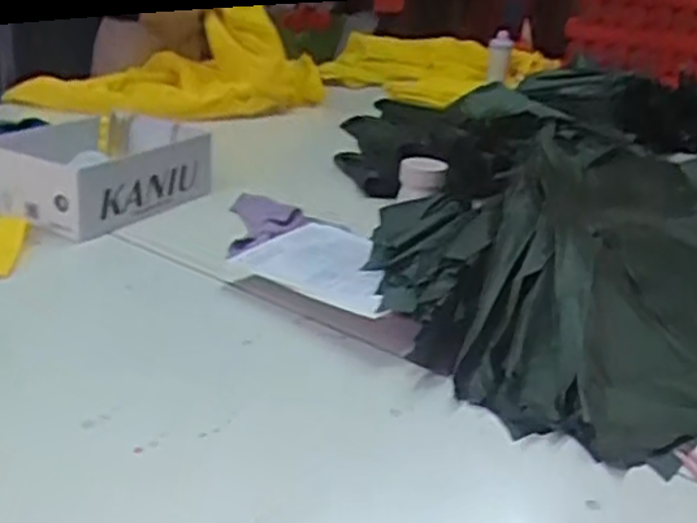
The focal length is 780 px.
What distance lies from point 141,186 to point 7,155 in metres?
0.206

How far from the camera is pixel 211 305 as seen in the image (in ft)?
3.405

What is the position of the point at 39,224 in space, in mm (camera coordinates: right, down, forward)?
(-489, -59, 1220)

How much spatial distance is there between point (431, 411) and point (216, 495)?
24.6cm

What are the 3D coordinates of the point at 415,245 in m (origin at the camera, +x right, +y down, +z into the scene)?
(0.087, -0.021, 1.006)

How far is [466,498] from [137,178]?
29.11 inches

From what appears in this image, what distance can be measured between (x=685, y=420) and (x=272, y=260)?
0.554 metres

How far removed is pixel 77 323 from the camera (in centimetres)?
96.4

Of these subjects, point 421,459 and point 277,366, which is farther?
point 277,366

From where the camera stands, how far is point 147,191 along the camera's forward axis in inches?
51.21

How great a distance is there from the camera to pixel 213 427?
31.20 inches

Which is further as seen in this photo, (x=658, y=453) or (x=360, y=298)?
(x=360, y=298)

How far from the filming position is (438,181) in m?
1.142

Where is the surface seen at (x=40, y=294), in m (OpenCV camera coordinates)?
(-0.413, 0.045, 1.035)

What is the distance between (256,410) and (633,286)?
0.610m

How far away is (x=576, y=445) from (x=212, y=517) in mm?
379

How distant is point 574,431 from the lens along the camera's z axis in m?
0.834

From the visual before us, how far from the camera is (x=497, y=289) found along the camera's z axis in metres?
0.990

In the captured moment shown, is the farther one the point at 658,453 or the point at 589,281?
the point at 589,281

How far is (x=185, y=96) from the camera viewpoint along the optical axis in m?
2.162

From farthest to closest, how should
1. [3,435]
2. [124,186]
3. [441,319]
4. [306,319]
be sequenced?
[124,186] → [306,319] → [441,319] → [3,435]

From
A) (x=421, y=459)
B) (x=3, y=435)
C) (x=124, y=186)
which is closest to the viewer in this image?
(x=3, y=435)

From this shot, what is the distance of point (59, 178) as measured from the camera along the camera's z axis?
1158 mm
